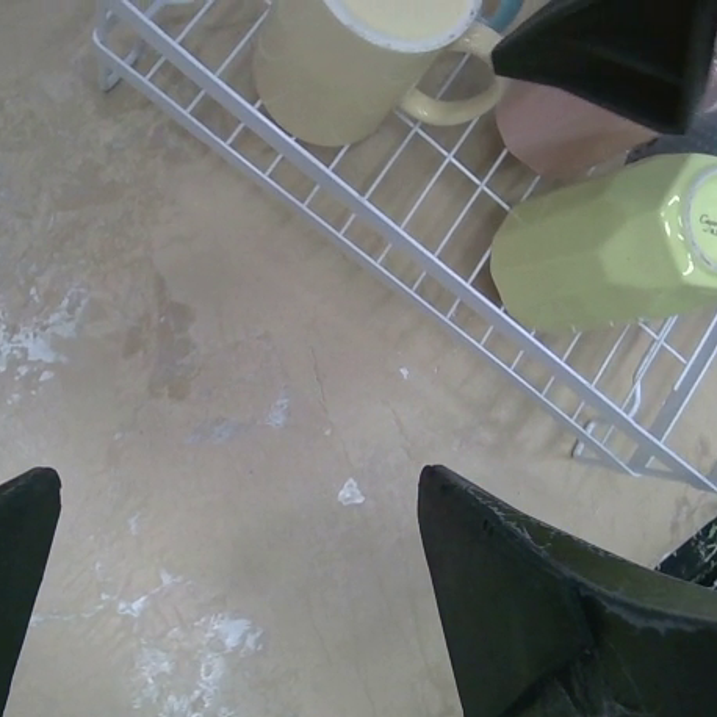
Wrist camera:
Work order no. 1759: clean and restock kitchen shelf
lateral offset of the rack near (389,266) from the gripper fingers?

From here, 8.6cm to the right.

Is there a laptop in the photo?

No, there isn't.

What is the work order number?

1759

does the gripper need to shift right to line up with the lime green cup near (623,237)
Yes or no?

yes

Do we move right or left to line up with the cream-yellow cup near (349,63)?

I'm going with right.

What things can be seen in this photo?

A white wire rack holding several mugs and cups stands on a worn surface, with dark gripper parts at the photo's edges.

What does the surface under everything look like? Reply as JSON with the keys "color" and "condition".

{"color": "tan", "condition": "worn, with whitish patches"}

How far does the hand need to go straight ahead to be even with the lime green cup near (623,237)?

About 14.9cm along the axis.

